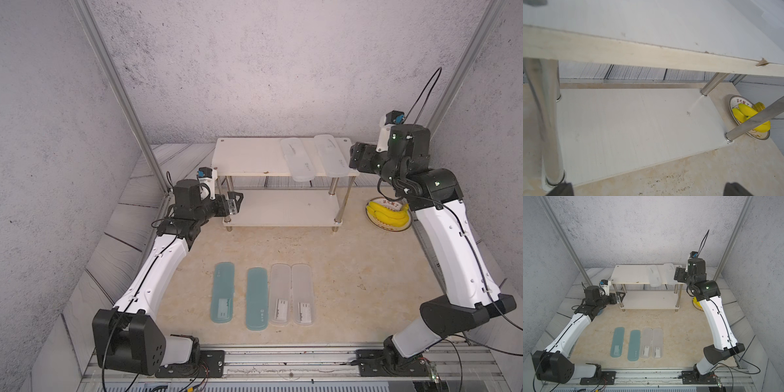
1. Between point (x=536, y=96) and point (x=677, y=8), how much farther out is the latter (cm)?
3.0 cm
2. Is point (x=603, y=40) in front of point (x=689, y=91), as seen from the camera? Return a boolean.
true
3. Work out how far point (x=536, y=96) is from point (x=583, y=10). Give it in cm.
6.3 cm
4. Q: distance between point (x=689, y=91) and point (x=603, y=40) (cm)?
49.1 cm
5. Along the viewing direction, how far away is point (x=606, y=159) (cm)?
31.7 cm
